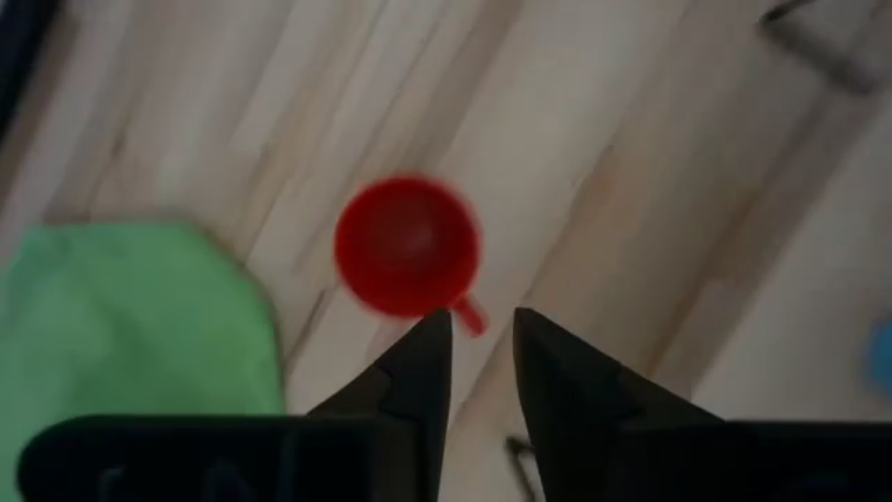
The estimated depth of the red mug at x=407, y=236 from the camera is 34.8 cm.
With respect to the gripper tips, the lateral displacement of the red mug at x=407, y=236 is 4.3 cm left.
